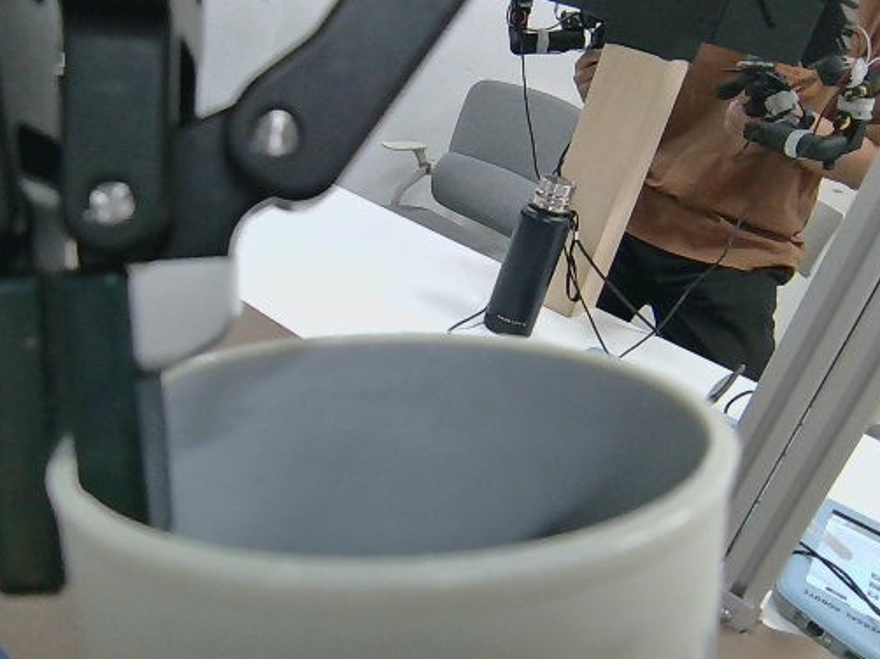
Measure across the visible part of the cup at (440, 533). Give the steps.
True span ~ 8.4 cm
Opposite edges: (63, 533), (723, 533)
Span in the image = 723 - 63 = 660 px
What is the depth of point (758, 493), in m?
0.514
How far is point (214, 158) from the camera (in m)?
0.116
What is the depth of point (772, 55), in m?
1.007
